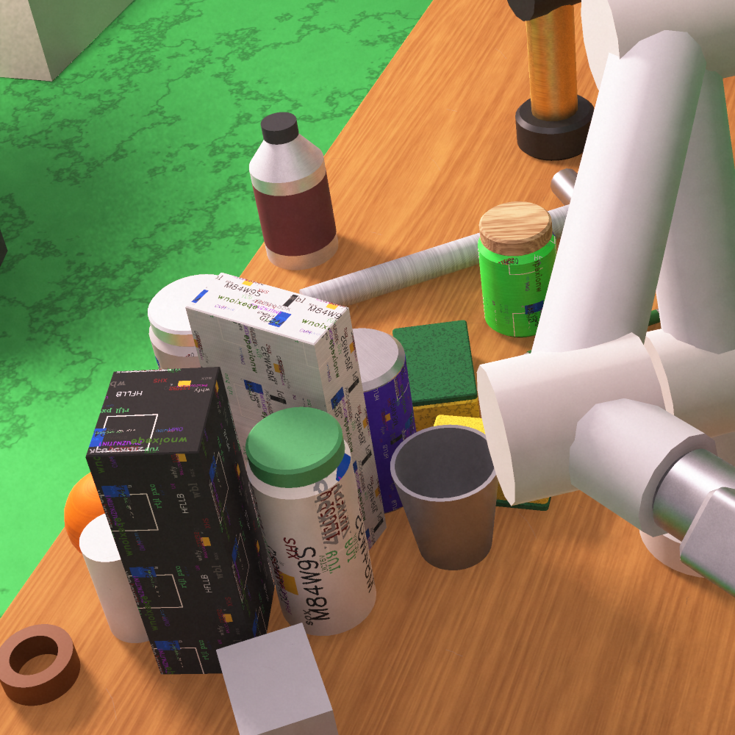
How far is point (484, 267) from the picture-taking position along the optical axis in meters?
1.117

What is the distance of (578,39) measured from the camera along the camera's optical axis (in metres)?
1.509

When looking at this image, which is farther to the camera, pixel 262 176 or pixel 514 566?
pixel 262 176

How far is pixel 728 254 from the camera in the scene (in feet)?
2.760

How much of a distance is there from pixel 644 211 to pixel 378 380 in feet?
0.835

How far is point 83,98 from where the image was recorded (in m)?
2.971

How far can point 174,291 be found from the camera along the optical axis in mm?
1073

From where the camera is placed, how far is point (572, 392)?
27.29 inches

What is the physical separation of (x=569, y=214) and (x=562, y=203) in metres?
0.514

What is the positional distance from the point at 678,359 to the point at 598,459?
0.637ft

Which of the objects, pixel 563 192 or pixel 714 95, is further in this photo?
pixel 563 192

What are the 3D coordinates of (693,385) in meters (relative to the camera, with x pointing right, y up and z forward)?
(0.190, -0.011, 0.849)

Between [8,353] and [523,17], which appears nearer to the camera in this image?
[523,17]

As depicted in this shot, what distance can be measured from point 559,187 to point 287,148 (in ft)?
0.805

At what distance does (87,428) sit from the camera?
7.131 feet

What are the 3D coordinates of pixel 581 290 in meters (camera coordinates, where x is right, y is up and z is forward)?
(0.107, 0.038, 0.728)

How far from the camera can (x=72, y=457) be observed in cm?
212.7

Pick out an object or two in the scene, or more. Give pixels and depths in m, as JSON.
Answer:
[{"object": "cup", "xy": [445, 475], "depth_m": 0.987}, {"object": "bottle", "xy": [292, 196], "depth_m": 1.210}]
